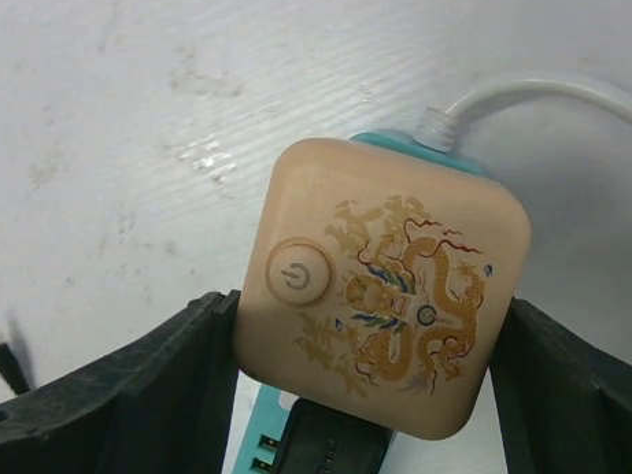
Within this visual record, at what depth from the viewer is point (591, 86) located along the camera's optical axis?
7.64 inches

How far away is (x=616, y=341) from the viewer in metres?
0.207

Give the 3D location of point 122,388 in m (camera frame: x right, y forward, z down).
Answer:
(-0.027, 0.088, 0.022)

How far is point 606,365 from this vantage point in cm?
9.2

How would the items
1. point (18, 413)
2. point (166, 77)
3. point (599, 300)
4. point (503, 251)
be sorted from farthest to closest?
point (166, 77) > point (599, 300) > point (503, 251) > point (18, 413)

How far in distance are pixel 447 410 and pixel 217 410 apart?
4.8 cm

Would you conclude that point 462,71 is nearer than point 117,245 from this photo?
Yes

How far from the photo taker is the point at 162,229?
0.243 m

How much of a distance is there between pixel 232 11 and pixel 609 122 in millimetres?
142

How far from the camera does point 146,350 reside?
10.6 cm

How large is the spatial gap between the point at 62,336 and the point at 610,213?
0.225 m

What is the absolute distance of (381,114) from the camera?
8.48 inches

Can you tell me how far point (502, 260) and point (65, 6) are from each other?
0.669 ft

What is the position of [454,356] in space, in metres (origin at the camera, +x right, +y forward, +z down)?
(0.029, 0.121, 0.025)

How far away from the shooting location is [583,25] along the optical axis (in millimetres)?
194

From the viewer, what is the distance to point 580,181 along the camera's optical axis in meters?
0.202

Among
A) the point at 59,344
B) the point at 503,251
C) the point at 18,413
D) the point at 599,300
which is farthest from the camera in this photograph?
the point at 59,344

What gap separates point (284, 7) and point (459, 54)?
6.6 cm

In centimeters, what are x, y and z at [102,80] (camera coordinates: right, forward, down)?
(-8.2, 24.0, -6.1)

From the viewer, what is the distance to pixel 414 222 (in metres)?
0.120

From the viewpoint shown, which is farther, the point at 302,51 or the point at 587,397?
the point at 302,51

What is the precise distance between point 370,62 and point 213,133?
0.216 ft

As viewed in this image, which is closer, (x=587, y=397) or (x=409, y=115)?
(x=587, y=397)
